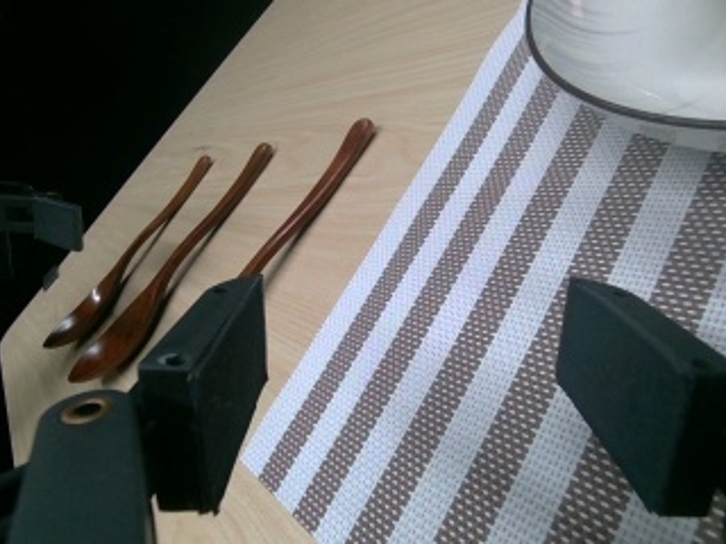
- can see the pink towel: no
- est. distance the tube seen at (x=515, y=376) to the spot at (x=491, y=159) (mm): not in the image
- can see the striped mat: yes
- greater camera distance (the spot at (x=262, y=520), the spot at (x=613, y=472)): spot at (x=262, y=520)
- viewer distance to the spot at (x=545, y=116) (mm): 175
